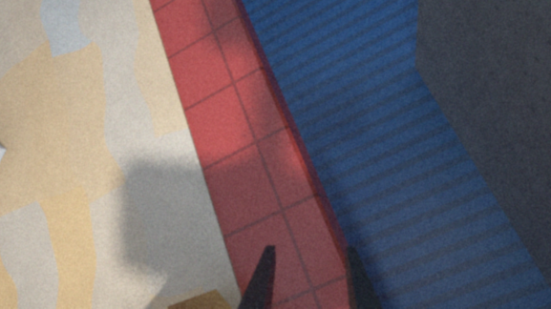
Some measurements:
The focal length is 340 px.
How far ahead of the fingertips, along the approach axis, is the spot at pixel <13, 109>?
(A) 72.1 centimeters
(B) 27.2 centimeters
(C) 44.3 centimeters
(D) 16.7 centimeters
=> D
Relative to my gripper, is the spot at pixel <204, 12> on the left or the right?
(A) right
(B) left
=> B
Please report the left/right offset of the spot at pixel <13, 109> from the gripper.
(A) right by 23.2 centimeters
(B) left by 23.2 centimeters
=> B
